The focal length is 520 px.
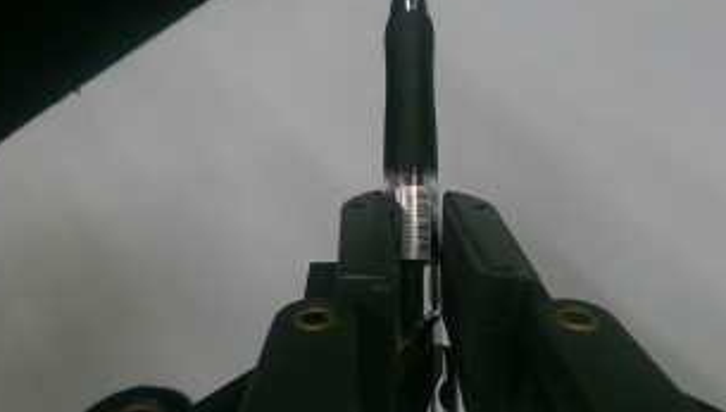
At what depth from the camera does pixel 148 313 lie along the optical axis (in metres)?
0.20

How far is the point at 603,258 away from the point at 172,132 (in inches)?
7.44

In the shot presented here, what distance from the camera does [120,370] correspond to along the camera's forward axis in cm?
19.1

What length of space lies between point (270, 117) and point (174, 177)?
4.9 cm

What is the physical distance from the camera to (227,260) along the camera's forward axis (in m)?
0.20

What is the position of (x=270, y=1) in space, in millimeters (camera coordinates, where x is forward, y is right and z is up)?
(268, -49, 107)

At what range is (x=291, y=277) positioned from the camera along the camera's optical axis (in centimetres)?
19.3

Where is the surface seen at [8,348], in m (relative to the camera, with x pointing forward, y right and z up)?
(0.206, -0.143, -0.058)

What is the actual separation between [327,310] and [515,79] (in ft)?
0.56

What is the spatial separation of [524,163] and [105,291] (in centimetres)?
17.3

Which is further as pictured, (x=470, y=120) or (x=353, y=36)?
(x=353, y=36)

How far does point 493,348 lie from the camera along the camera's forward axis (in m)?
0.07

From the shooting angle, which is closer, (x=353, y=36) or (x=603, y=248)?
(x=603, y=248)

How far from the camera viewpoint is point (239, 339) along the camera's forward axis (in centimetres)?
18.6

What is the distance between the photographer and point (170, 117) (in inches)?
9.62

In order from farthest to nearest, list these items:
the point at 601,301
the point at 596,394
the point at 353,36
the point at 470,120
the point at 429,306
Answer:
1. the point at 353,36
2. the point at 470,120
3. the point at 601,301
4. the point at 429,306
5. the point at 596,394

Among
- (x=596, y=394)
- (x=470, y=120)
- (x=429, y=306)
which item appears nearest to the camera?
(x=596, y=394)

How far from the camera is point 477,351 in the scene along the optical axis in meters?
0.07

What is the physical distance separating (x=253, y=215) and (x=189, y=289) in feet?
0.12

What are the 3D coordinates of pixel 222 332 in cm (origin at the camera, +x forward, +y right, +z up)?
(18.9, -5.1, -4.6)

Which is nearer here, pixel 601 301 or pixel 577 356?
pixel 577 356

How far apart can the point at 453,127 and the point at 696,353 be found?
11.2cm

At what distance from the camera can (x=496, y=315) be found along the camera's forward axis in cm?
7.3
